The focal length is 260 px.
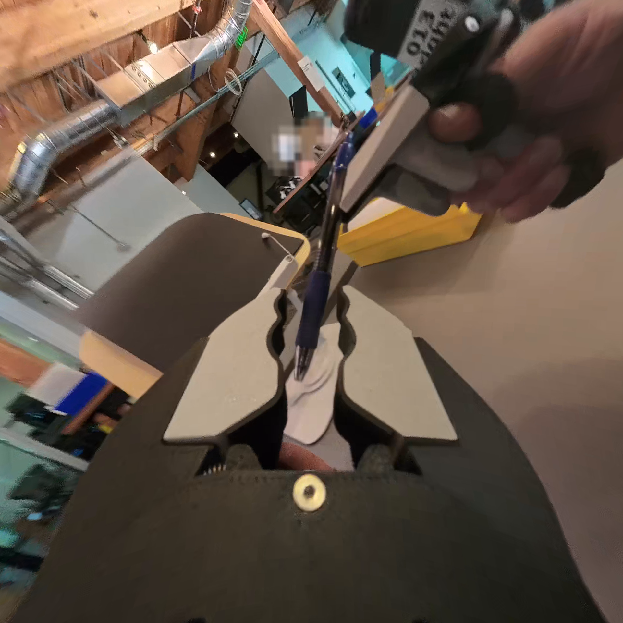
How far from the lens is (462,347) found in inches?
11.51

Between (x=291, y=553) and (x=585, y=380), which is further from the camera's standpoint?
(x=585, y=380)

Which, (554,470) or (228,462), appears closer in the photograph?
(228,462)

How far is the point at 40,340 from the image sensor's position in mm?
3046

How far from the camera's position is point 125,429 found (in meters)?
0.064

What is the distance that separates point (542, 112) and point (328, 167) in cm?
255.3

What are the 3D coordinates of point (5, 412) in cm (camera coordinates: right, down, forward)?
(-529.9, 175.5, 452.4)

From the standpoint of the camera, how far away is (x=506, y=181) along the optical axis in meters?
0.160

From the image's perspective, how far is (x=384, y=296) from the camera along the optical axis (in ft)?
1.554

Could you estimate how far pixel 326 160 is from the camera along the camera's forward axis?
2.375 meters

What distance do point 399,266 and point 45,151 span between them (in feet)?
11.725

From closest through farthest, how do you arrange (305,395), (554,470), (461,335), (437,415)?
(437,415)
(554,470)
(461,335)
(305,395)

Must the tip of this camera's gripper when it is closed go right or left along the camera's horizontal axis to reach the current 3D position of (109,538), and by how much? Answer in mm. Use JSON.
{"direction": "left", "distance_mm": 36}

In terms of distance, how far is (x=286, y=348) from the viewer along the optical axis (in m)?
0.643

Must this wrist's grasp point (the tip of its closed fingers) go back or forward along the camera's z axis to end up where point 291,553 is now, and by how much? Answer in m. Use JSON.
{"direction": "back", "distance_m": 0.101}

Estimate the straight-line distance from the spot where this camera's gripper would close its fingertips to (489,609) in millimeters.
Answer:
121

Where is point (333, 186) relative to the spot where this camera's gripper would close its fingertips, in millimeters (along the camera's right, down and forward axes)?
(12, -58, 1)

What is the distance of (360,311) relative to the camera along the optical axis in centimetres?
10.7

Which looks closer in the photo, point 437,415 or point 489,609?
point 489,609

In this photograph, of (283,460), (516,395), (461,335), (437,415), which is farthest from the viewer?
(461,335)

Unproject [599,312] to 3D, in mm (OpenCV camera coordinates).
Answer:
(243, 1, 221)

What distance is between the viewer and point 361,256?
0.587m

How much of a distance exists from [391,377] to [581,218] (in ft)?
1.209

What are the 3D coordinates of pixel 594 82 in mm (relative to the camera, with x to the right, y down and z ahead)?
(144, -117, 133)

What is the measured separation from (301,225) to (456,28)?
306.3cm

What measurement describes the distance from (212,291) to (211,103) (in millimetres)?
6221

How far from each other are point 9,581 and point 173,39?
299.07 inches
